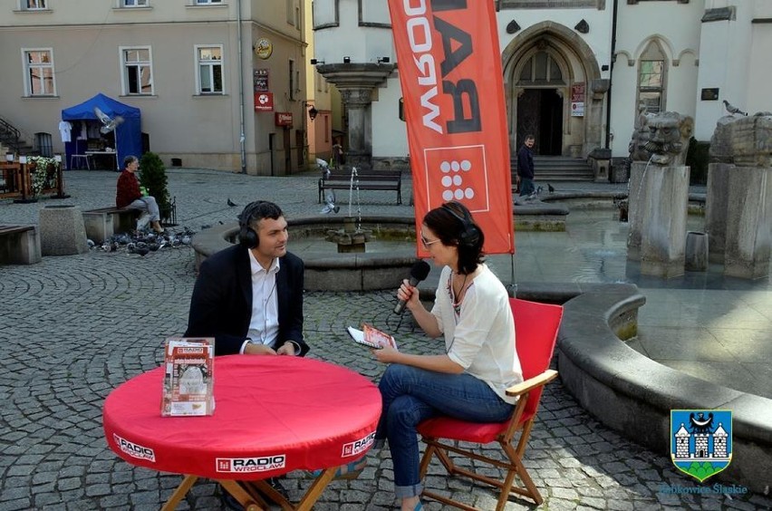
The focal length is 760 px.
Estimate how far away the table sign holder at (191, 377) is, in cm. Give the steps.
Edges: (187, 337), (187, 416)
True span ≈ 31.8 cm
Span in the image = 416 − 337 = 79 px
Depth = focal length × true span / span in the image = 760 × 31.8 / 79 = 305.9 cm
